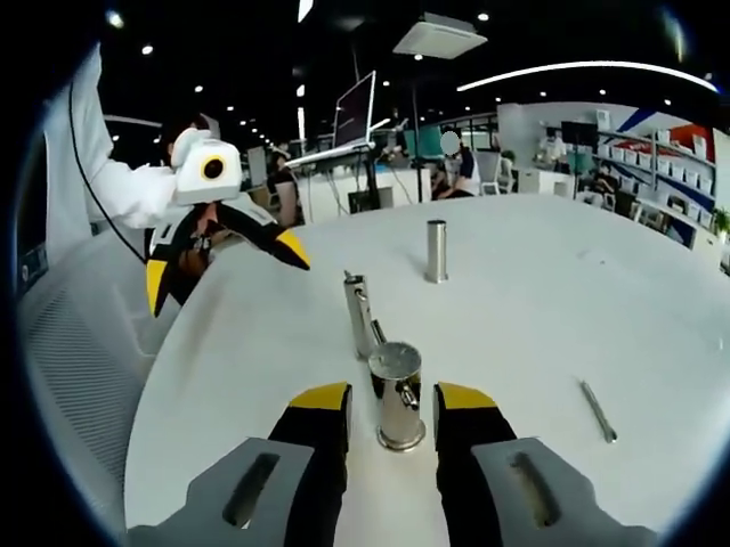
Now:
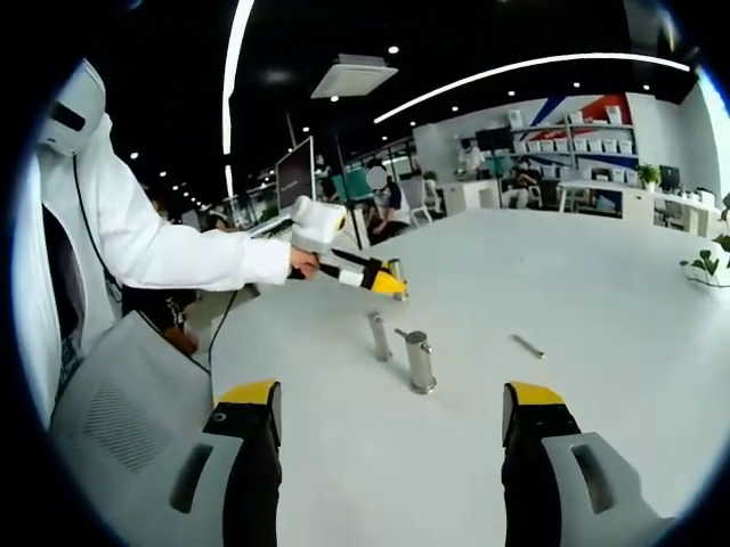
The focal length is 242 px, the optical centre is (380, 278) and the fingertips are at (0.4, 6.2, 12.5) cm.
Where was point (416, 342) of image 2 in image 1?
[392, 376]
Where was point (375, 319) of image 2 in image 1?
[355, 290]
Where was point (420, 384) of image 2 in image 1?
[392, 435]
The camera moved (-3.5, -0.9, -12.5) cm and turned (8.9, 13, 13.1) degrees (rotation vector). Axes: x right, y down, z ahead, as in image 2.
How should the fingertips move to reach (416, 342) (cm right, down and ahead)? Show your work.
Match in image 1: (392, 376)
Lens distortion: small
With the camera's turn undone = (392, 376) rotated by (-8.9, -13, -13.1) degrees = (364, 424)
Shift in y = 424 - 342 = 82 px
Pixels from centre = 424 - 278 = 146 px
Depth = (focal length * move down - pixels from centre * move ahead) / shift = (242 * (-0.9) - 146 * (-12.5)) / 82 = (-217.8 - (-1825)) / 82 = 1607.2 / 82 = 19.6 cm
Right of the camera ≈ 3.1 cm
Down from the camera ≈ 5.4 cm
From the fingertips = (right, down, depth) - fingertips = (3.1, 5.4, 19.6) - (0.4, 6.2, 12.5) = (2.7, -0.8, 7.1) cm
Between the fingers? no
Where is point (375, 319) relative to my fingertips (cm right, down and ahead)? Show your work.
Match in image 1: (355, 290)
Lens distortion: small
With the camera's turn undone = (355, 290) rotated by (-8.9, -13, -13.1) degrees = (305, 342)
Shift in x = 305 - 375 = -70 px
Pixels from centre = 305 - 380 = -75 px
Depth = (focal length * move right - pixels from centre * move ahead) / shift = (242 * (-3.5) - (-75) * (-12.5)) / (-70) = (-847 - 937.5) / (-70) = -1784.5 / (-70) = 25.5 cm
Right of the camera = (x - centre x) * depth / focal length = (375 - 380) * 25.5 / 242 = -0.5 cm
Down from the camera = (y - centre y) * depth / focal length = (319 - 278) * 25.5 / 242 = 4.3 cm
From the fingertips = (right, down, depth) - fingertips = (-0.5, 4.3, 25.5) - (0.4, 6.2, 12.5) = (-0.9, -1.9, 13.0) cm
Between the fingers? no
